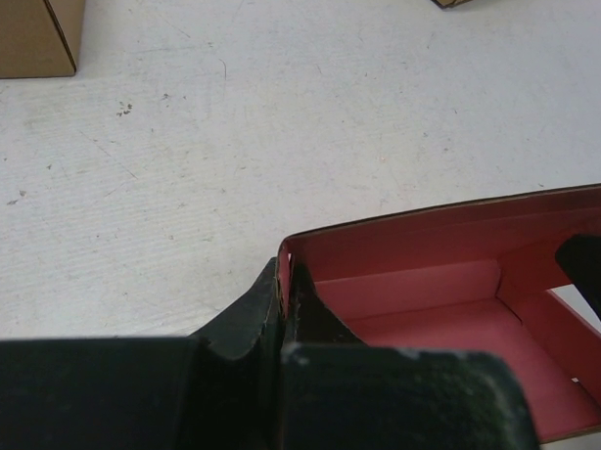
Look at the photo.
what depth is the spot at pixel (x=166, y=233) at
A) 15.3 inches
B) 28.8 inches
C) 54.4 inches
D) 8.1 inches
D)
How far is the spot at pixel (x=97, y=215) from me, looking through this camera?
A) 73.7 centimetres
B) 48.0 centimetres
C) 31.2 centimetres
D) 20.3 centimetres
D)
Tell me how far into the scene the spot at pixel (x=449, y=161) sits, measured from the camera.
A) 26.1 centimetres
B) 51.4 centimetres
A)
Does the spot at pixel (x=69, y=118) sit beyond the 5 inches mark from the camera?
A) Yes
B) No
A)
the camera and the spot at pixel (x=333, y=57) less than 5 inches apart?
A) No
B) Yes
A)
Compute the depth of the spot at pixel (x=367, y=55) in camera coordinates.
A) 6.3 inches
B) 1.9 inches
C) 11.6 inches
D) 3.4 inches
C)
